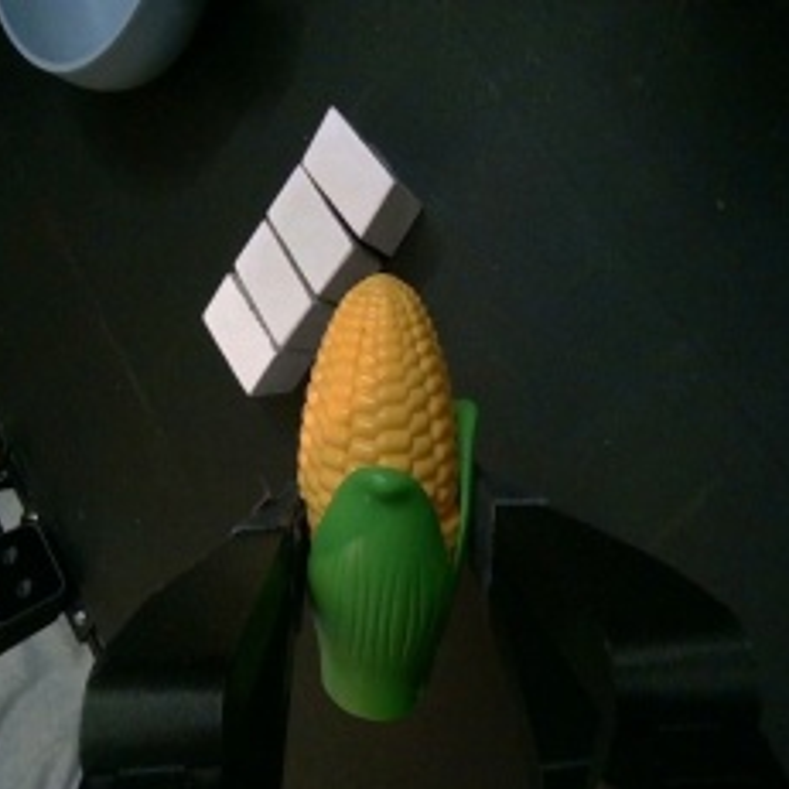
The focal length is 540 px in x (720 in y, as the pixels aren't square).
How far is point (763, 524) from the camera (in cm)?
17.5
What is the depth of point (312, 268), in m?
0.207
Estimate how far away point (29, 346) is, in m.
0.327
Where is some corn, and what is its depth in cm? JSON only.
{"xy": [377, 445], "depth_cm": 10.4}
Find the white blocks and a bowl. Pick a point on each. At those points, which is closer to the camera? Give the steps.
White blocks: pixel (305, 240), depth ≈ 20.8 cm
Bowl: pixel (93, 29), depth ≈ 27.5 cm
Compare the depths: 20.8 < 27.5
Closer to the camera: white blocks
